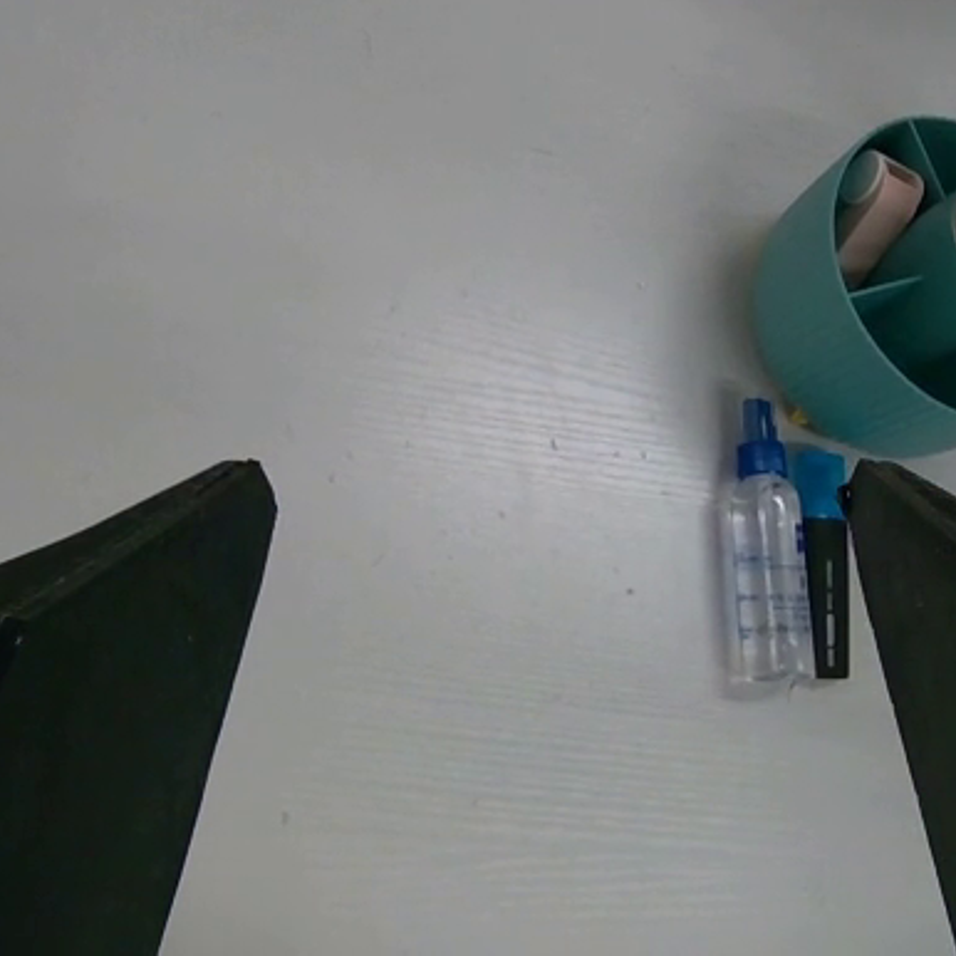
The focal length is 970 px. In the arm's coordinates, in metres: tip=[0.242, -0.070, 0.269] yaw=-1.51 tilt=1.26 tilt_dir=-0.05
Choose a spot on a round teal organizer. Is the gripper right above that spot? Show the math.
Round teal organizer: at (932, 360)
Going straight down, the gripper lands at: (363, 635)
Error right in the picture ≈ 0.246 m
Error up in the picture ≈ 0.125 m
Picture right, in the arm's axes = (cos(yaw), sin(yaw)) = (cos(-1.51), sin(-1.51)) = (0.061, -0.998)
Picture up, in the arm's axes = (-sin(yaw), cos(yaw)) = (0.998, 0.061)
Move = error right * picture right + error up * picture up = 0.246 * (0.061, -0.998) + 0.125 * (0.998, 0.061) = (0.140, -0.238) m
Target = tip + move = (0.242, -0.070) + (0.140, -0.238) = (0.382, -0.308) m
Distance to move = sqrt(0.140^2 + (-0.238)^2) = 0.276 m
Lined up (within 0.02 m)? 0.276 >= 0.02, so no
